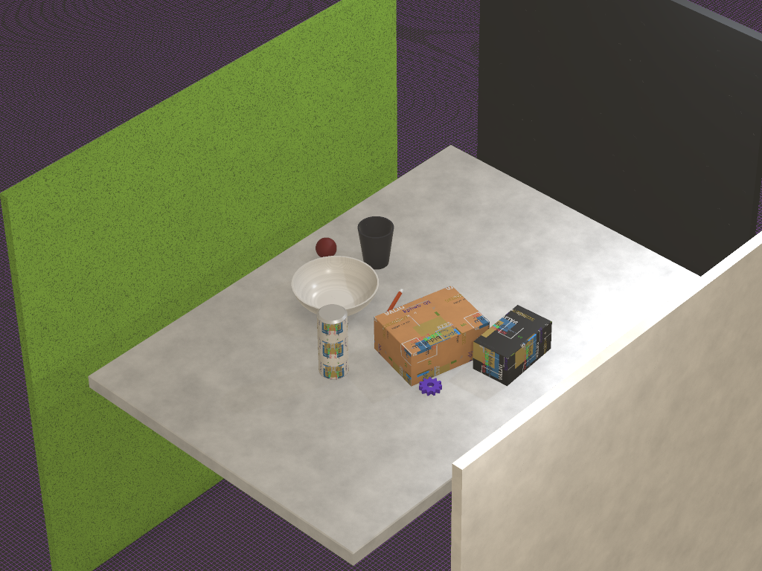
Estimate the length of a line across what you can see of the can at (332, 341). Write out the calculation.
Physical size ≈ 5.1 cm
Edge pixels: (318, 342), (348, 341)
Size in pixels = sqrt((348 - 318)^2 + (342 - 341)^2) = 30 px
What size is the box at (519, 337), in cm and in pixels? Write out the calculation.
Physical size ≈ 14.8 cm
Edge pixels: (480, 372), (544, 317)
Size in pixels = sqrt((544 - 480)^2 + (372 - 317)^2) = 84 px
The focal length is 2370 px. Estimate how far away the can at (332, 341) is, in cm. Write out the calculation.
Distance = focal length * physical size / size in pixels = 2370 * 5.1 / 30 = 402.9 cm
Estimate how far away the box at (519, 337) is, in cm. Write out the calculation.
Distance = focal length * physical size / size in pixels = 2370 * 14.8 / 84 = 417.6 cm
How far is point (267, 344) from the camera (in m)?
4.221
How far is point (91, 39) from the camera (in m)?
6.199
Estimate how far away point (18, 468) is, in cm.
492.4
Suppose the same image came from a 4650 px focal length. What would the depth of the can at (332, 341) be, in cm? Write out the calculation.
Distance = focal length * physical size / size in pixels = 4650 * 5.1 / 30 = 790.5 cm
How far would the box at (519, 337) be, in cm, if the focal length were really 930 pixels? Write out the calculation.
Distance = focal length * physical size / size in pixels = 930 * 14.8 / 84 = 163.9 cm
